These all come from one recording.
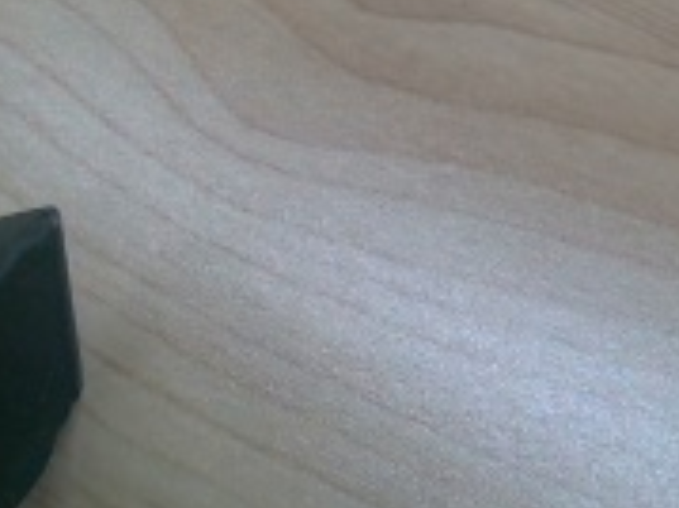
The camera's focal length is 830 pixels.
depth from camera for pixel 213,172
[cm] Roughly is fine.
11 cm.
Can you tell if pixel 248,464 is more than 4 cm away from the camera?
Yes.
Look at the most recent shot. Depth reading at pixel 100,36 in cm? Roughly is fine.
12 cm.
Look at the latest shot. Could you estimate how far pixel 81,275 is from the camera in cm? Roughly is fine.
11 cm.
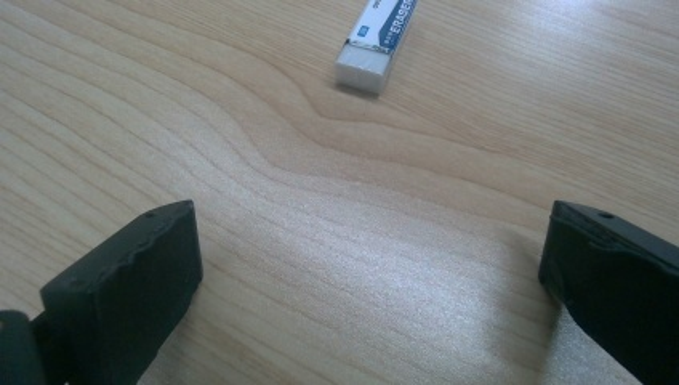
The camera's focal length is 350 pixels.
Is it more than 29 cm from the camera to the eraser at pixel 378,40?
No.
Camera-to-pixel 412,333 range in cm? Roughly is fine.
9 cm.
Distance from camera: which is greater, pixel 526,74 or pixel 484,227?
Pixel 526,74.
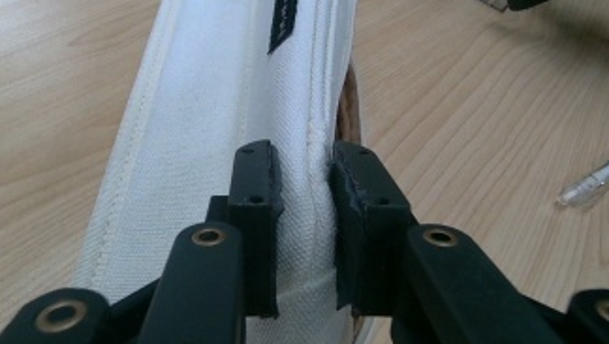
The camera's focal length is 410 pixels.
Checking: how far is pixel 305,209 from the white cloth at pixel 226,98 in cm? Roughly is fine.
12 cm.
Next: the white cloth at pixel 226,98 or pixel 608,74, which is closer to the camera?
The white cloth at pixel 226,98.
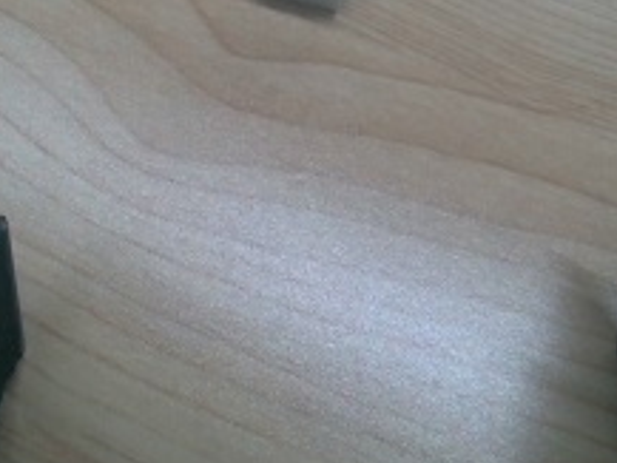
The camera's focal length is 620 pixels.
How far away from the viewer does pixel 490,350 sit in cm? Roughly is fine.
10 cm.
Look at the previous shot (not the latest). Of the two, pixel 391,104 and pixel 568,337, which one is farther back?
Pixel 391,104.
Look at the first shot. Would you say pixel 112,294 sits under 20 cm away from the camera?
Yes.
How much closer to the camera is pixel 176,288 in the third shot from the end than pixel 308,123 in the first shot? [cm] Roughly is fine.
4 cm.
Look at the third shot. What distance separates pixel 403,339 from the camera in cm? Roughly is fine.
8 cm.
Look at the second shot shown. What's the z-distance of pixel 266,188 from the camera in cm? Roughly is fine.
11 cm.
